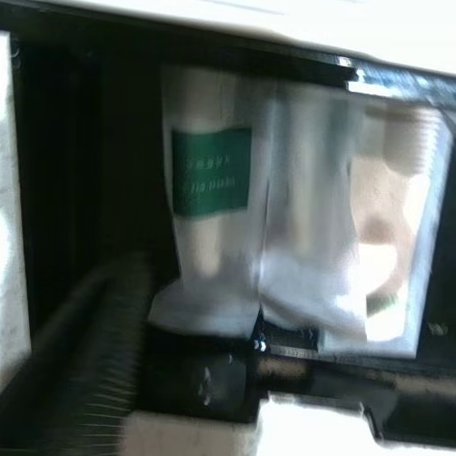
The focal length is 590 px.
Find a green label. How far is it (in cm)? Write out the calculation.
Position in the image: (210, 155)
Edge pixels: (211, 134), (212, 214)
Size in pixels = sqrt((212 - 211)^2 + (214 - 134)^2) = 80 px
Physical size: about 2.6 cm
Distance = focal length * physical size / size in pixels = 590 * 2.6 / 80 = 19.2 cm
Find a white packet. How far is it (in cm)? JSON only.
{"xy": [218, 103], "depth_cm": 17.9}
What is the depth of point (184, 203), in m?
0.192
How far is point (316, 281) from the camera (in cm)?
21.1
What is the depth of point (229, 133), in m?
0.186
